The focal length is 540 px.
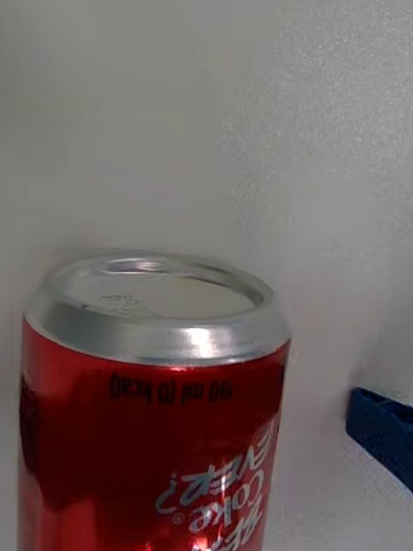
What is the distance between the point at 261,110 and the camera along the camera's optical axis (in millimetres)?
123

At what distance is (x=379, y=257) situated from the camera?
0.433 feet

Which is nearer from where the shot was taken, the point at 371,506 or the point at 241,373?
the point at 241,373

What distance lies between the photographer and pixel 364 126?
12.4 cm

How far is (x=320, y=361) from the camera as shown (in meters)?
0.139

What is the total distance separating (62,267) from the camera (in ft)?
0.432

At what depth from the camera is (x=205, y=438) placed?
8.9 cm

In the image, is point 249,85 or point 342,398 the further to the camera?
point 342,398

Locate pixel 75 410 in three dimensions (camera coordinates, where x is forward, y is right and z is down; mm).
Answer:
(88, -22, 22)

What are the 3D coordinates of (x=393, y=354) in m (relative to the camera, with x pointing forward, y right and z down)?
(0.139, 0.046, 0.020)

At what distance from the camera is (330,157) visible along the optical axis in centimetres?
12.6

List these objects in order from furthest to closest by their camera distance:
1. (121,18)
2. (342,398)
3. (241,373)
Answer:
(342,398) → (121,18) → (241,373)

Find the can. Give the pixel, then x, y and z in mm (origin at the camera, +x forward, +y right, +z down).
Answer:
(151, 484), at (89, -9, 34)

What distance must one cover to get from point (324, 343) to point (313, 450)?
0.030 m

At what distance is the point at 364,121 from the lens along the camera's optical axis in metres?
0.123

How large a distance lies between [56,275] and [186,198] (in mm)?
38

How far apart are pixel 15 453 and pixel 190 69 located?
0.363 ft
